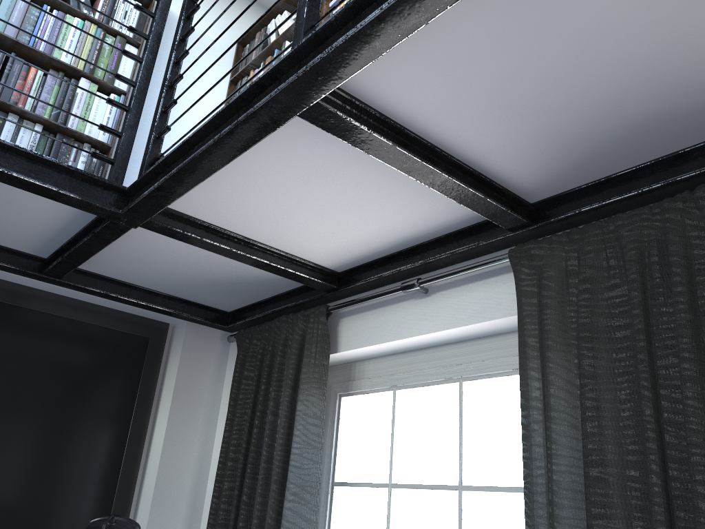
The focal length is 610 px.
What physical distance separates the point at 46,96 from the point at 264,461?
1.74 meters

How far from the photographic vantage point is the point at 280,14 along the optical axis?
3.40 meters

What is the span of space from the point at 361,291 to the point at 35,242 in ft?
4.23

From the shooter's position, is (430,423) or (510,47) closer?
(510,47)

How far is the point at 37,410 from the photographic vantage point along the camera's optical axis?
100 inches

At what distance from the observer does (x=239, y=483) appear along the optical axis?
2405 mm

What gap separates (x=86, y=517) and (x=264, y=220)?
1572mm

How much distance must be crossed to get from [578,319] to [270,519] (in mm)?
1328

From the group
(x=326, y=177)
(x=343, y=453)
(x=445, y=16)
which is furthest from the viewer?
(x=343, y=453)

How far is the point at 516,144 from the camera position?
1.52m

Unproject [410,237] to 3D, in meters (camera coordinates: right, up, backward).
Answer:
(0.20, 0.01, -2.07)

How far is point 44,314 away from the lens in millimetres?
2666

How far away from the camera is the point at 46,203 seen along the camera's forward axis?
205 centimetres

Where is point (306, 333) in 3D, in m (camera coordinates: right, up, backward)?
(-0.19, -0.38, -2.45)

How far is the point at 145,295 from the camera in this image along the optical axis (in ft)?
9.22

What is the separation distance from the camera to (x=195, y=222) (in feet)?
6.79

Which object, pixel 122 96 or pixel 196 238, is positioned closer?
pixel 196 238

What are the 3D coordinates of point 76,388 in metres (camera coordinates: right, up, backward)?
(-1.21, -0.65, -2.67)

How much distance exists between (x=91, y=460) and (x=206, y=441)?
503mm

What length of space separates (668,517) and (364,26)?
3.70 ft

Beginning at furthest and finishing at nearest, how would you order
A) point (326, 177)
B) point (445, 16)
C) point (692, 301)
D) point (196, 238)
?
point (196, 238) > point (326, 177) > point (692, 301) > point (445, 16)

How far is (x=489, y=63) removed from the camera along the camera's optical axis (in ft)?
4.15

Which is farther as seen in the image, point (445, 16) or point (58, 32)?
point (58, 32)
